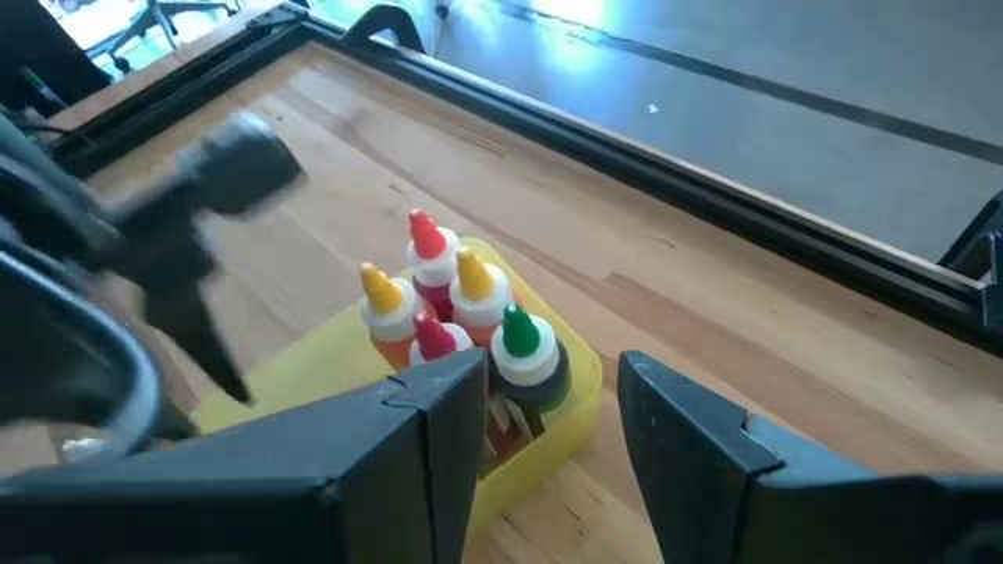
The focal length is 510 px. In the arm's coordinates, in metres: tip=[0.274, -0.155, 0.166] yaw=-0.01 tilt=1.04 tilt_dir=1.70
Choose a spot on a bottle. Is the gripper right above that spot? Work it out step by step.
Bottle: at (392, 304)
Spot straight below the gripper: (614, 544)
Error right in the image ~ -0.085 m
Error up in the image ~ 0.083 m
Image right, in the arm's axes = (cos(yaw), sin(yaw)) = (cos(-0.01), sin(-0.01)) = (1.000, -0.010)
Image up, in the arm's axes = (-sin(yaw), cos(yaw)) = (0.010, 1.000)
Move = error right * image right + error up * image up = -0.085 * (1.000, -0.010) + 0.083 * (0.010, 1.000) = (-0.084, 0.084) m
Goal = tip + move = (0.274, -0.155) + (-0.084, 0.084) = (0.190, -0.071) m
Length of the move = sqrt((-0.084)**2 + 0.084**2) = 0.119 m
Lined up (within 0.02 m)? 0.119 >= 0.02, so no
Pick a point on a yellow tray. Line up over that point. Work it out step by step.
Yellow tray: at (315, 376)
Spot straight below the gripper: (614, 544)
Error right in the image ~ -0.176 m
Error up in the image ~ 0.099 m
Image right, in the arm's axes = (cos(yaw), sin(yaw)) = (cos(-0.01), sin(-0.01)) = (1.000, -0.010)
Image up, in the arm's axes = (-sin(yaw), cos(yaw)) = (0.010, 1.000)
Move = error right * image right + error up * image up = -0.176 * (1.000, -0.010) + 0.099 * (0.010, 1.000) = (-0.175, 0.101) m
Goal = tip + move = (0.274, -0.155) + (-0.175, 0.101) = (0.099, -0.054) m
Length of the move = sqrt((-0.175)**2 + 0.101**2) = 0.202 m
Lined up before the move (within 0.02 m)? 0.202 >= 0.02, so no
